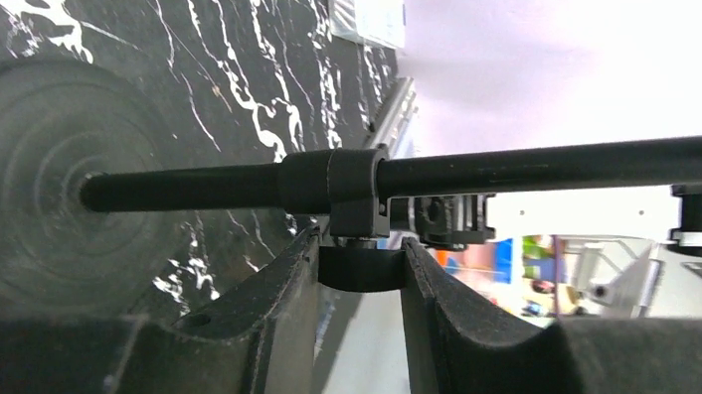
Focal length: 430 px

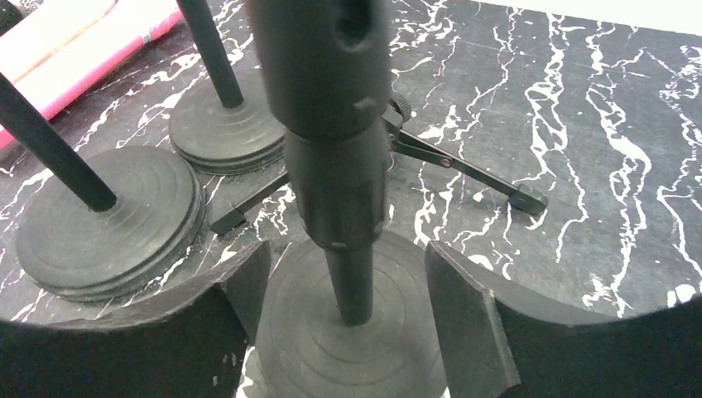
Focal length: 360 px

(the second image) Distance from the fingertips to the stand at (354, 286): 1.8 cm.
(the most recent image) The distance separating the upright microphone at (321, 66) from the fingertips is 10.1 cm.
